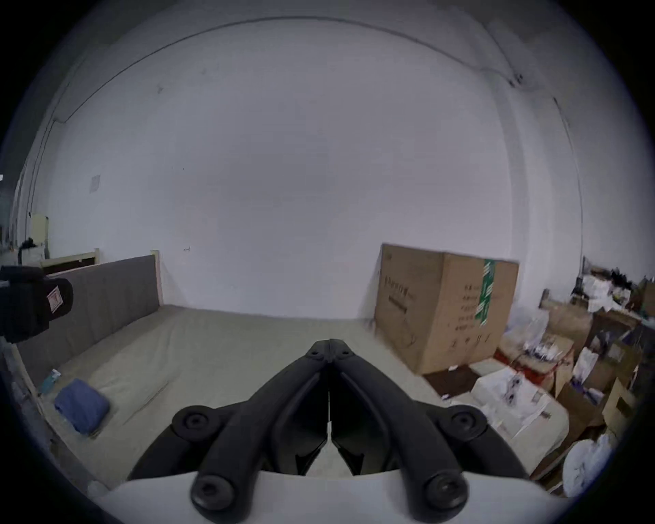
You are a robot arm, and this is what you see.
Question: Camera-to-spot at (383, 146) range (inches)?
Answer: Around 41.9 inches.

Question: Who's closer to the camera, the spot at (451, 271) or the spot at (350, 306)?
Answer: The spot at (451, 271) is closer to the camera.

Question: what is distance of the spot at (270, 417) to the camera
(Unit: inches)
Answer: Roughly 1.8 inches.

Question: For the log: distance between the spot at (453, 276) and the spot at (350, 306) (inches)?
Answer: I'd say 28.4 inches.

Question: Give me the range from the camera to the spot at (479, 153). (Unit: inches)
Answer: Looks like 43.4 inches.

